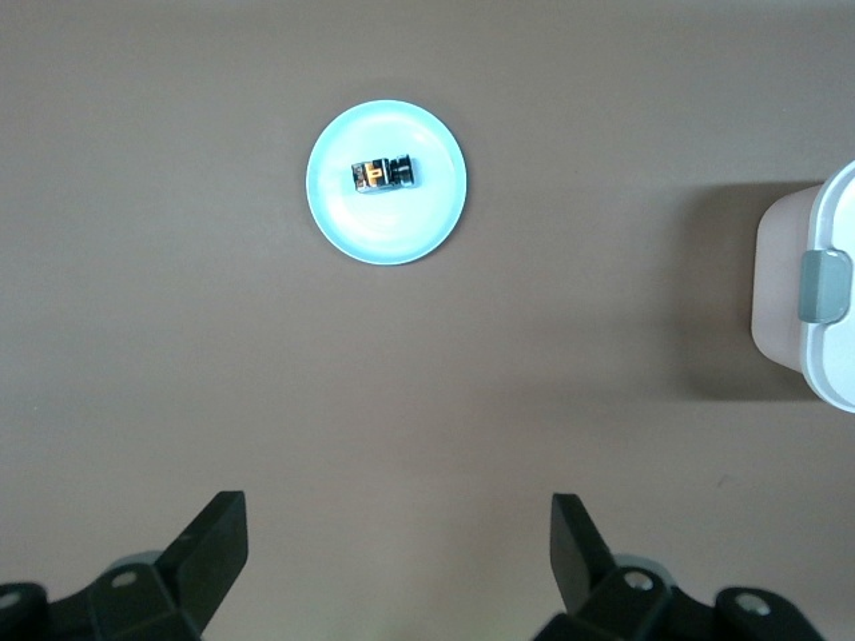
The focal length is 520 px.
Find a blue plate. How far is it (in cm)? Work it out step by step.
Pixel: (388, 227)
Edge pixels: (386, 100), (386, 263)
Span in pixels = 263 - 100 = 163 px
True span ~ 18.4 cm
Distance = focal length * true span / span in pixels = 520 * 18.4 / 163 = 58.7 cm
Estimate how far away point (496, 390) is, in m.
0.64
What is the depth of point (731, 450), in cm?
63.3
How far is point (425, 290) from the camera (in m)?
0.62
